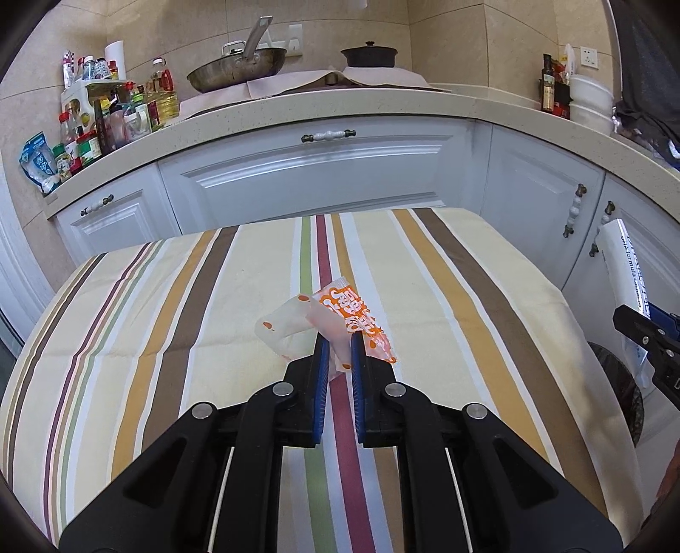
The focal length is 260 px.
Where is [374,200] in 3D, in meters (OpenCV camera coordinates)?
(0.084, -0.189, 0.644)

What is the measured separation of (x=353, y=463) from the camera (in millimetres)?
125

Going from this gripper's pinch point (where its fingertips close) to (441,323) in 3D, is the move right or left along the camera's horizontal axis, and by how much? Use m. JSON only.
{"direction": "right", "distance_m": 0.083}

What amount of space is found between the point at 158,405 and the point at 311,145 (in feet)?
1.783

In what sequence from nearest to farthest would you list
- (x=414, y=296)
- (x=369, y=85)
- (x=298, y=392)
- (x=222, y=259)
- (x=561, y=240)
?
(x=298, y=392), (x=414, y=296), (x=222, y=259), (x=561, y=240), (x=369, y=85)

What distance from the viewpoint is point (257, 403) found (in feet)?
0.226

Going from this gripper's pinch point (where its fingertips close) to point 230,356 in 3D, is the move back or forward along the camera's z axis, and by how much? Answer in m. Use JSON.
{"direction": "forward", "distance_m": 0.059}

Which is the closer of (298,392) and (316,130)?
(298,392)

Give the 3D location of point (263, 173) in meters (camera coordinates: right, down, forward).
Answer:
(-0.171, -0.224, 0.531)

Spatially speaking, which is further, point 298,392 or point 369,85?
point 369,85

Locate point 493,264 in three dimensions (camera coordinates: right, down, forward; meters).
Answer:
(0.169, -0.012, 0.256)

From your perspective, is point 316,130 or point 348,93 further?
point 316,130

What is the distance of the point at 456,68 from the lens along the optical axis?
64.3 centimetres

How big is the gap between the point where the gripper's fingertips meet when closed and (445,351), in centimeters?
9.6

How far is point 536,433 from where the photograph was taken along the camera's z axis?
0.376 ft

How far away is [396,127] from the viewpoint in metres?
0.538

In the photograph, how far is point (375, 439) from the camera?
2.53 inches

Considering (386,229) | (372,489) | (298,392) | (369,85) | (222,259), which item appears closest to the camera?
(298,392)

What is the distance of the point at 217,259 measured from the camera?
30.1cm

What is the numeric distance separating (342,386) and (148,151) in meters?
0.582

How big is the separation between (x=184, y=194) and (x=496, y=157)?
77.6 cm

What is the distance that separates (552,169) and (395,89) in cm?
38.4

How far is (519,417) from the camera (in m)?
0.128

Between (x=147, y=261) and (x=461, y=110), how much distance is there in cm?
75.0

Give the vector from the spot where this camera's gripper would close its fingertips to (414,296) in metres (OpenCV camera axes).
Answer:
(0.066, -0.015, 0.099)

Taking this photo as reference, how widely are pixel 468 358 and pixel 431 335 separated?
3.5 cm

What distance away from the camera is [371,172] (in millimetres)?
597
